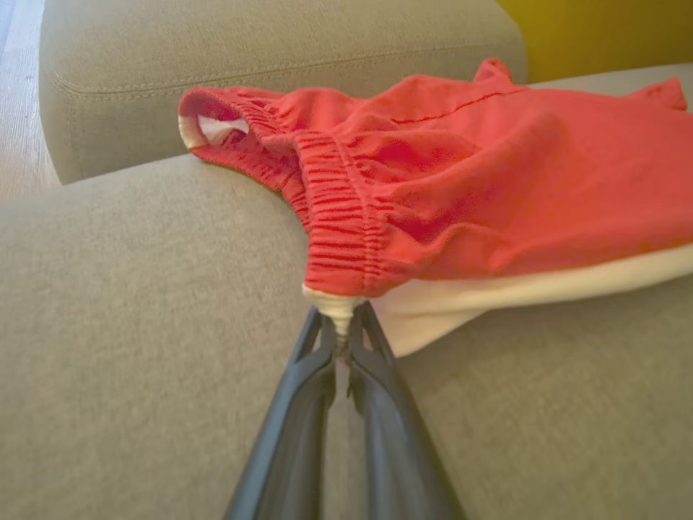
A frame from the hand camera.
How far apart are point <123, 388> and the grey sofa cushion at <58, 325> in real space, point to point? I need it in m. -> ~0.038 m
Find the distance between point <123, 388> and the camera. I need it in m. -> ~0.107 m
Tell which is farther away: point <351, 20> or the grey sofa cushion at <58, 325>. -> point <351, 20>
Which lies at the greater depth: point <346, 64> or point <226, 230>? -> point <346, 64>
